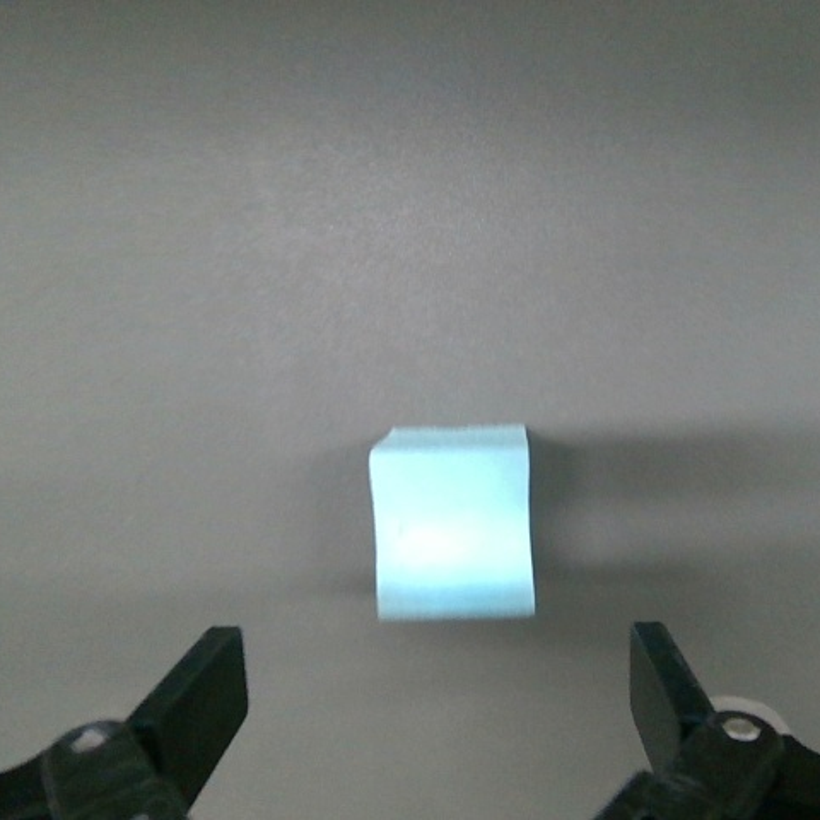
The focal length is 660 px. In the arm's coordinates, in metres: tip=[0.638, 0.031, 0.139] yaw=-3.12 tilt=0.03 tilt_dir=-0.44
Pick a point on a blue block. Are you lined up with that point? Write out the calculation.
Blue block: at (448, 486)
Going straight down, the gripper lands at: (458, 575)
Offset right in the image ≈ -0.002 m
Offset up in the image ≈ 0.033 m
Image right, in the arm's axes = (cos(yaw), sin(yaw)) = (cos(-3.12), sin(-3.12)) = (-1.000, -0.022)
Image up, in the arm's axes = (-sin(yaw), cos(yaw)) = (0.022, -1.000)
Move = offset right × image right + offset up × image up = -0.002 × (-1.000, -0.022) + 0.033 × (0.022, -1.000) = (0.003, -0.033) m
Target = tip + move = (0.638, 0.031) + (0.003, -0.033) = (0.641, -0.002) m
Length of the move = √(0.003² + (-0.033)²) = 0.033 m
Lined up (within 0.02 m)? 0.033 ≥ 0.02, so no
